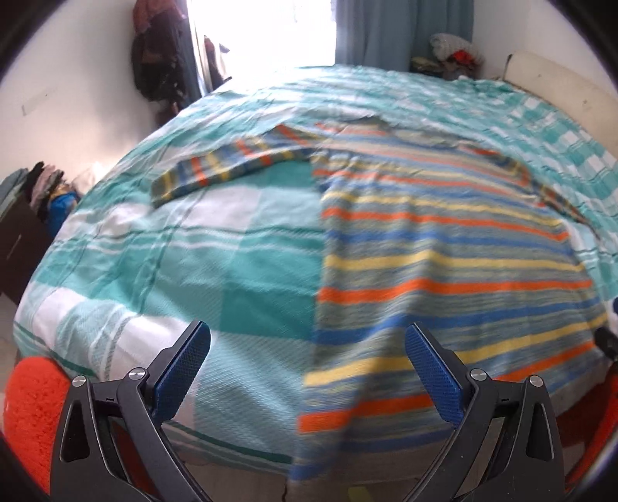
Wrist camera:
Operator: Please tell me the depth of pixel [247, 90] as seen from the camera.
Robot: About 67.9 cm
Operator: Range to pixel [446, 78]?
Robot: About 151.1 cm
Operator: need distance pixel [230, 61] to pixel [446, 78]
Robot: About 255.9 cm
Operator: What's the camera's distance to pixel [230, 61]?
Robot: About 219.1 cm
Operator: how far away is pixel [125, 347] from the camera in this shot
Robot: About 12.0 cm
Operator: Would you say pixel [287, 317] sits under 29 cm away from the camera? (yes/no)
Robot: Yes
